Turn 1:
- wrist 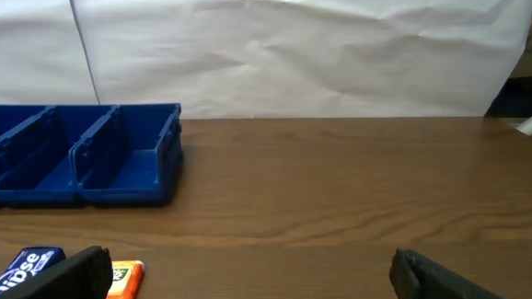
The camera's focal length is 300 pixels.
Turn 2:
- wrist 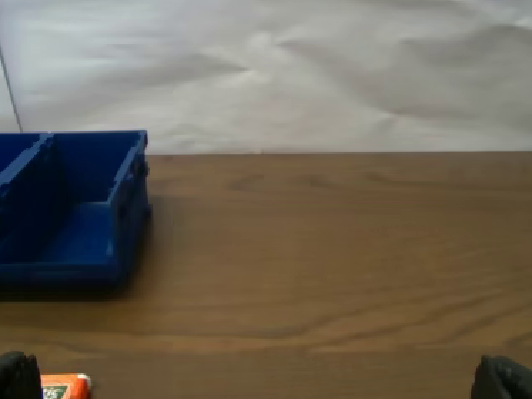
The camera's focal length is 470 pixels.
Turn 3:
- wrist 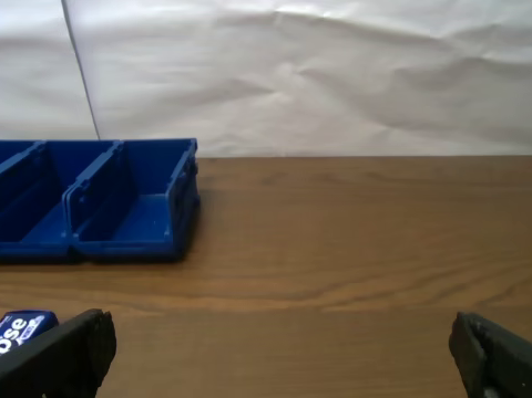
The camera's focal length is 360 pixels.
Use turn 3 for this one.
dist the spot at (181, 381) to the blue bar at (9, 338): 129 mm
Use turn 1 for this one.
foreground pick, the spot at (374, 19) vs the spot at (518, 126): the spot at (374, 19)
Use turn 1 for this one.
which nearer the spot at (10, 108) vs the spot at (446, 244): the spot at (446, 244)
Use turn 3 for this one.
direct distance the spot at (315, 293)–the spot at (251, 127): 317 mm
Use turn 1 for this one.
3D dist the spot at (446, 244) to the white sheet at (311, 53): 364 mm
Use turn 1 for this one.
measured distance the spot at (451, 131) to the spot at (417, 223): 312 mm
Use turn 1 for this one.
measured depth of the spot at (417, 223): 356 mm
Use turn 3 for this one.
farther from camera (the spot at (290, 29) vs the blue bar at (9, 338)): the spot at (290, 29)
